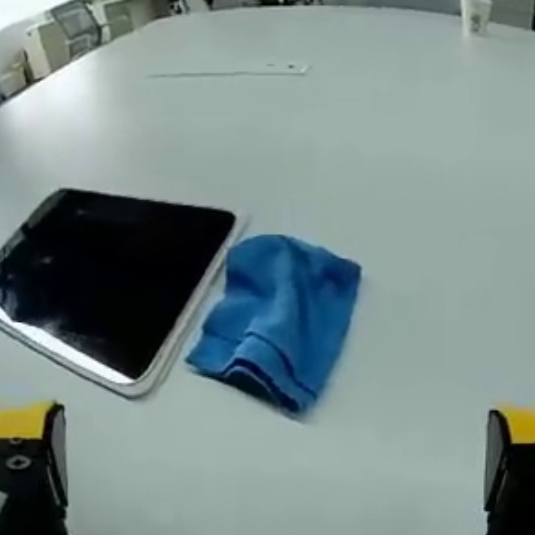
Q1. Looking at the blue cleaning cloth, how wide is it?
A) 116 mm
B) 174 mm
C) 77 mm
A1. C

